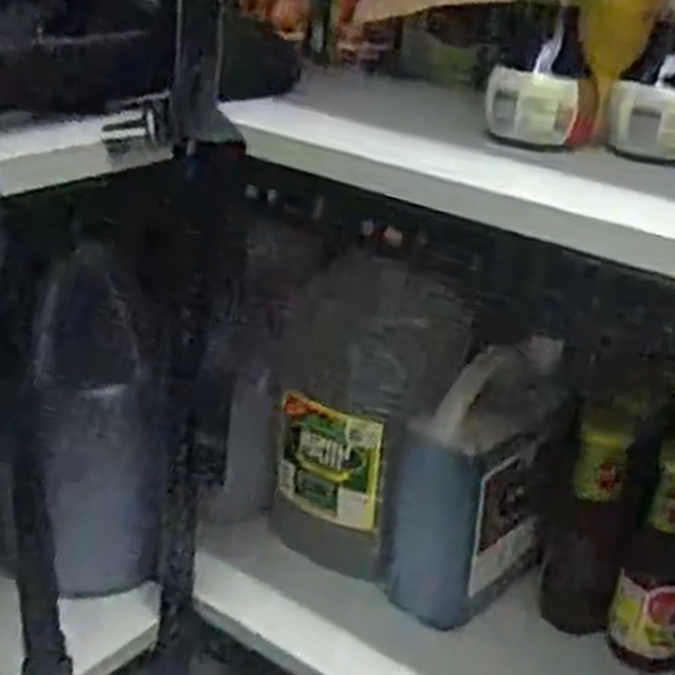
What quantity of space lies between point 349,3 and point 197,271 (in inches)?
9.51

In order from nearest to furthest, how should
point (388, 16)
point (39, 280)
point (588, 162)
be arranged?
point (588, 162)
point (39, 280)
point (388, 16)

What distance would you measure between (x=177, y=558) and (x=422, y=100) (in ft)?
1.391

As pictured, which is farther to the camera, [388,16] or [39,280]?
[388,16]

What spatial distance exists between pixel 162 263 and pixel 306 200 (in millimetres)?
119

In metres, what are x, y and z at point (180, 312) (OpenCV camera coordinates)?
(-0.119, -0.019, 0.772)

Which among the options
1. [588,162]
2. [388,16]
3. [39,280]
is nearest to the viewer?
[588,162]

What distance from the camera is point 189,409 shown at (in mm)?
790

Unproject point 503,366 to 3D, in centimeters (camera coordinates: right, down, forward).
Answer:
(12.8, 2.3, 78.5)

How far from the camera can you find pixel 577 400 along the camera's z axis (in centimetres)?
79.9

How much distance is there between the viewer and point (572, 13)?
0.620 metres

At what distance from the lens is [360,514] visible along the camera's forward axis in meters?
0.829

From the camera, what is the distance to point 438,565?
793mm

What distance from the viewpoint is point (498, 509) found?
78.2 cm

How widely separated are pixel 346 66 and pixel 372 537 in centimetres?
38.5

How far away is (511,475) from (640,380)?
4.92 inches

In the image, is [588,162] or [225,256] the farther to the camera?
[225,256]

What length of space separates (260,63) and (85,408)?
0.918ft

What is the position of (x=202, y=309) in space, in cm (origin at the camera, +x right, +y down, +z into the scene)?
(-10.3, -2.1, 78.0)

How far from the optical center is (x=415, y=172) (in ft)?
2.092

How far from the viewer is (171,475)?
2.594ft

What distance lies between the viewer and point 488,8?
0.804 m
